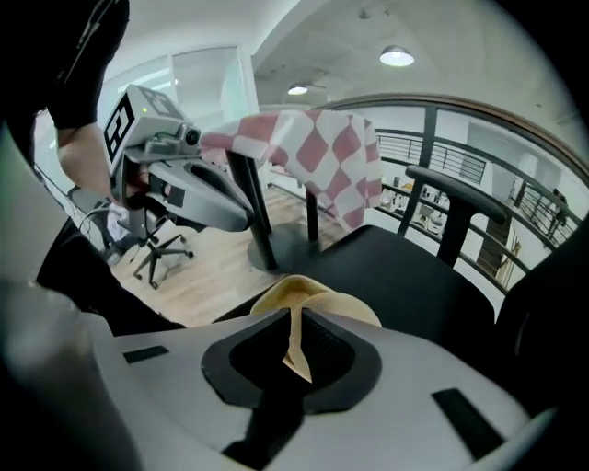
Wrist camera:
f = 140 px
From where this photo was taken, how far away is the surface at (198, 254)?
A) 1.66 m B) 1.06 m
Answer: B
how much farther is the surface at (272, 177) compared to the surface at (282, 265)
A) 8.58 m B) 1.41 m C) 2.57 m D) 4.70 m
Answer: B
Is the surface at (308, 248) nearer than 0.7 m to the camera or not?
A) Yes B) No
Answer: B
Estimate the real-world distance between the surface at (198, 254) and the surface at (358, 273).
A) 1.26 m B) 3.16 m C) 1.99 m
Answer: A
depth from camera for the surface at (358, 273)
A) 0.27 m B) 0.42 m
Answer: A
